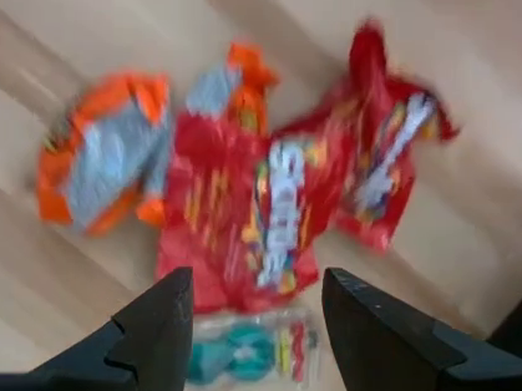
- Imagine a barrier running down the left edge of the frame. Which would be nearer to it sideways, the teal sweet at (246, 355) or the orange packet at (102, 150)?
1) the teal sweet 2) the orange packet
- 2
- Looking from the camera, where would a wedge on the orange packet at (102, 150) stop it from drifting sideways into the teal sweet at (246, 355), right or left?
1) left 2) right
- 2
